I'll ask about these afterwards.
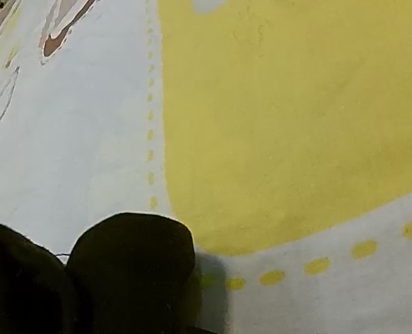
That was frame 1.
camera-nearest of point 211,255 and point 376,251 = point 376,251
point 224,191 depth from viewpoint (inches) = 5.0
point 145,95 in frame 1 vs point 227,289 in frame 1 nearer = point 227,289 in frame 1
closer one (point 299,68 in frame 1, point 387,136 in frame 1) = point 387,136 in frame 1
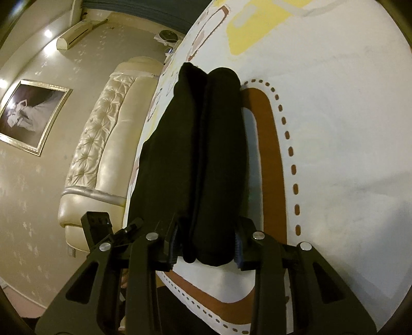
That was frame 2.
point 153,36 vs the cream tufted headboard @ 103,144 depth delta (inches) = 38.9
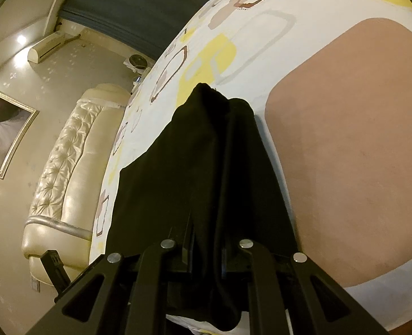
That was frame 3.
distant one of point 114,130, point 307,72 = point 114,130
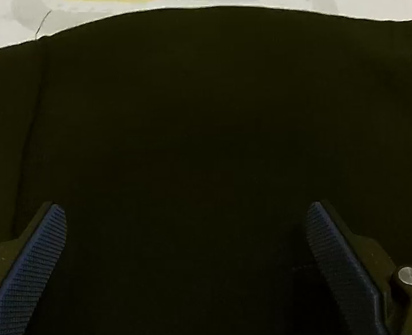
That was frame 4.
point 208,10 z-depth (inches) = 6.8
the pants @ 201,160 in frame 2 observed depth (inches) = 4.0
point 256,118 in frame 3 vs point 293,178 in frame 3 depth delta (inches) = 1.9
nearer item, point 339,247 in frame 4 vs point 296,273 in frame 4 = point 339,247 in frame 4
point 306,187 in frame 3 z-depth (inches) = 4.0
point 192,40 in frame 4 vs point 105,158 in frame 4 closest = point 105,158 in frame 4
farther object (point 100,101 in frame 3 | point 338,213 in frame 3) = point 100,101 in frame 3
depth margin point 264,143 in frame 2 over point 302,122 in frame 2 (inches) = 1.1
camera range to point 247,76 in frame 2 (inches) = 6.1
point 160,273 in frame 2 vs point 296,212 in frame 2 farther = point 160,273 in frame 2
